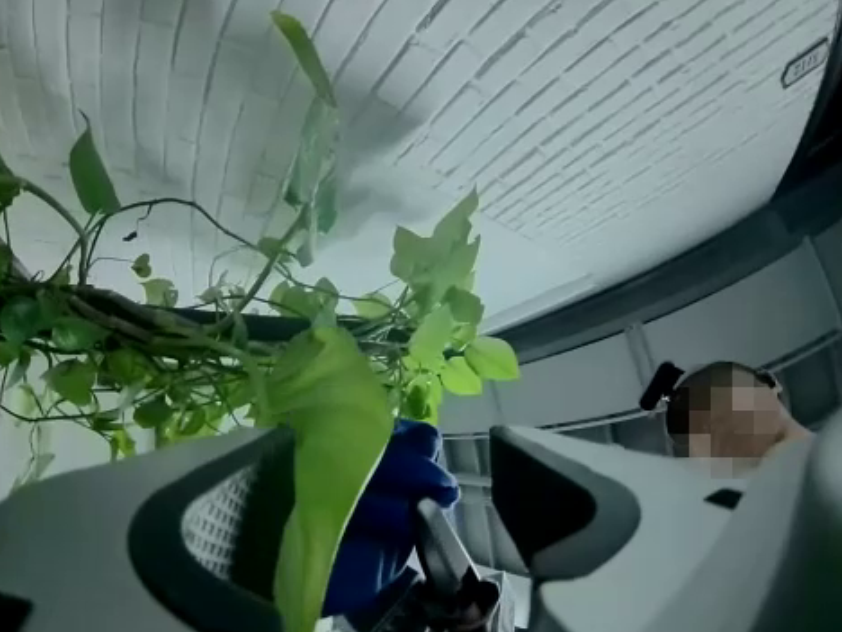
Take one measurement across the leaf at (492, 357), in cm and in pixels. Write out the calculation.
Actual span ≈ 13.0 cm
Edge pixels: (466, 357), (515, 357)
Span in the image = 515 - 466 = 49 px
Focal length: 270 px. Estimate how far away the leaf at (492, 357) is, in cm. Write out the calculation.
Distance from the camera = focal length * actual span / span in the image = 270 * 13.0 / 49 = 71.6 cm
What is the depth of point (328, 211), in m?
0.328
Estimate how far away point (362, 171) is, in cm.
57.5
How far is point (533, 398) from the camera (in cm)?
210.6
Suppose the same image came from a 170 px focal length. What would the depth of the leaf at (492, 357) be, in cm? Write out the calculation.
Distance from the camera = focal length * actual span / span in the image = 170 * 13.0 / 49 = 45.1 cm
